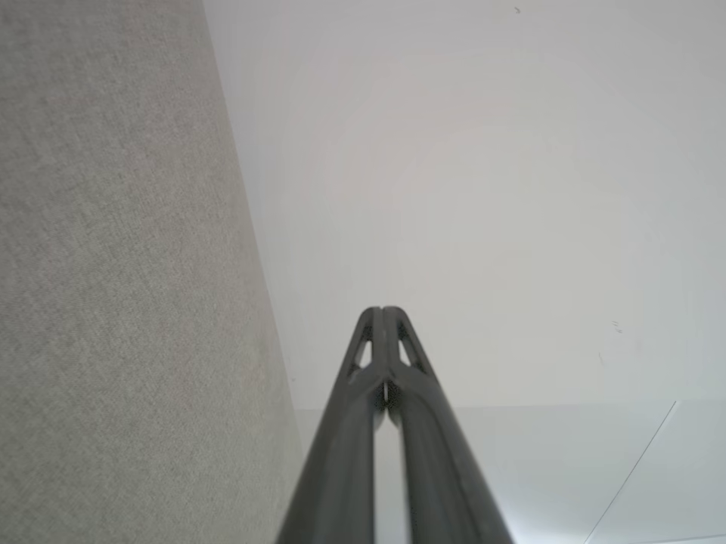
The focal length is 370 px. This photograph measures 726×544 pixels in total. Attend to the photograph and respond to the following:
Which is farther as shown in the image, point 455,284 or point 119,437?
point 455,284

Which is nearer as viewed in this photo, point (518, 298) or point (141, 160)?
point (141, 160)

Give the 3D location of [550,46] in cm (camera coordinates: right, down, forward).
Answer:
(22.5, -27.1, 41.9)

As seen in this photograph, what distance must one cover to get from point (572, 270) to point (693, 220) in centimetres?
17.8

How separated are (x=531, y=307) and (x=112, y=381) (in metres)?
0.59

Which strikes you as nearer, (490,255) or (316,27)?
(316,27)

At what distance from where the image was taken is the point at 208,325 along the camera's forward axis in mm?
295

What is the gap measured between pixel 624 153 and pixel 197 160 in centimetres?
51.0

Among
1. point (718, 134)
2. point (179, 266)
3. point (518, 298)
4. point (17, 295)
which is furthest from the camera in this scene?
point (518, 298)

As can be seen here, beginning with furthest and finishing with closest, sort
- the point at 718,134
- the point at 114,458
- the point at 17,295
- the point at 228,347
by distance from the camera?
1. the point at 718,134
2. the point at 228,347
3. the point at 114,458
4. the point at 17,295

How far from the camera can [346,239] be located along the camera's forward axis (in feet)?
1.94

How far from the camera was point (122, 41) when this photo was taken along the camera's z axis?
0.21 m

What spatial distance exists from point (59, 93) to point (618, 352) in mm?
799

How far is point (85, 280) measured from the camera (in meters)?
0.18

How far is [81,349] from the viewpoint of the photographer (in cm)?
18.1

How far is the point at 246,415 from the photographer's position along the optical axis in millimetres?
366

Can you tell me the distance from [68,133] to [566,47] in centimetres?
49.4

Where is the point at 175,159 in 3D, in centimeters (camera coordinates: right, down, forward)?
(-12.7, -7.7, 25.7)

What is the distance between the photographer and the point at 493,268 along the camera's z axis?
0.59 meters

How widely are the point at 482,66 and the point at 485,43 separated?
0.03 meters

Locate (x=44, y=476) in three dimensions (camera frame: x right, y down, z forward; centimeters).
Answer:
(-13.7, 8.8, 16.4)

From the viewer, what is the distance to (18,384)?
0.15m

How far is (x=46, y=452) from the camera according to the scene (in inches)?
6.49
